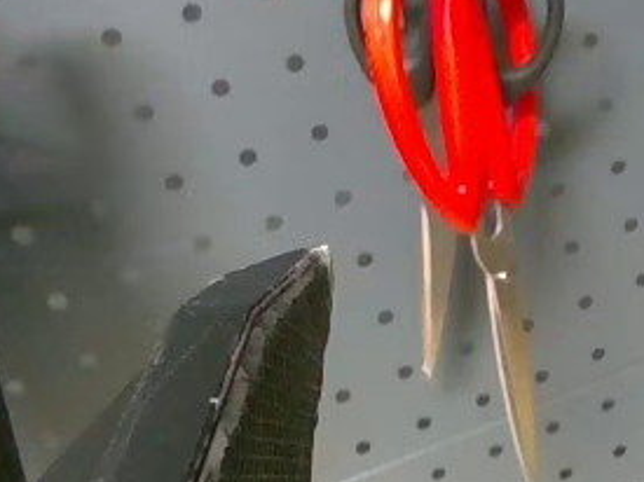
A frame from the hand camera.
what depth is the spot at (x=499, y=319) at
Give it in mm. around 274 mm
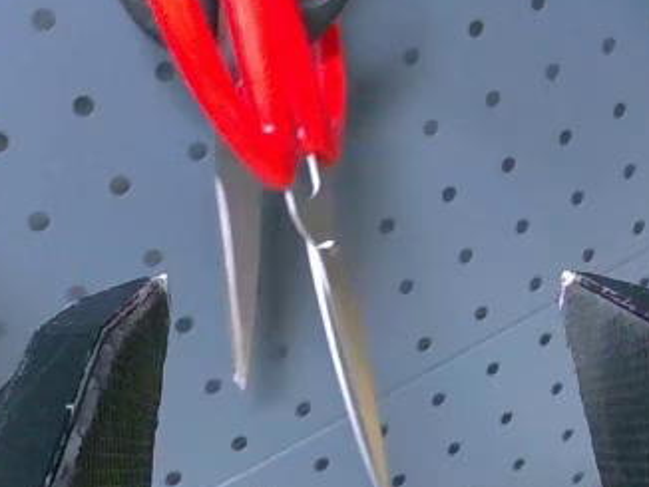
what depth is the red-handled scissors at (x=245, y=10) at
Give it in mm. around 160 mm
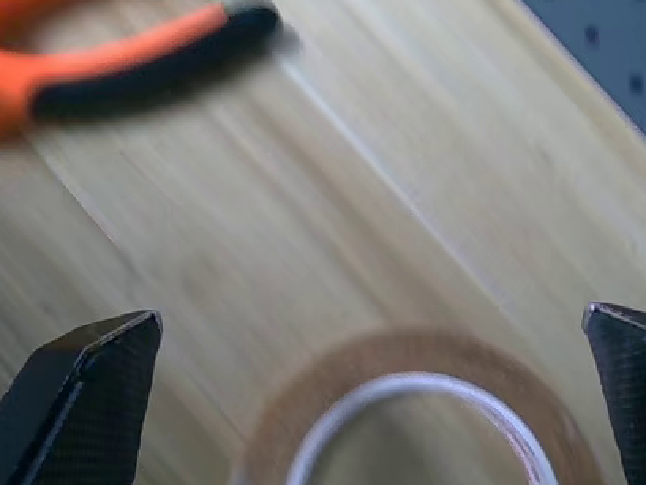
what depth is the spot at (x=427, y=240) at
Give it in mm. around 195 mm
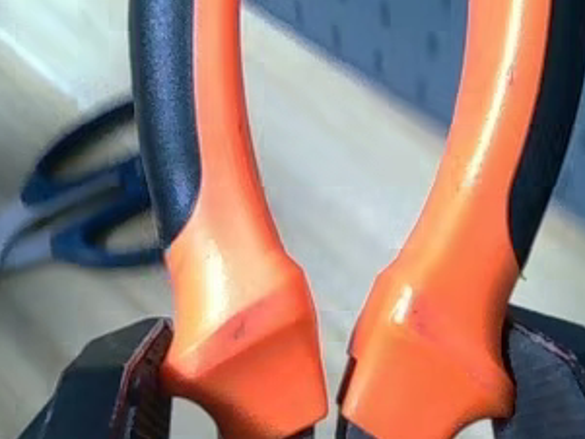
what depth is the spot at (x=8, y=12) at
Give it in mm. around 381 mm
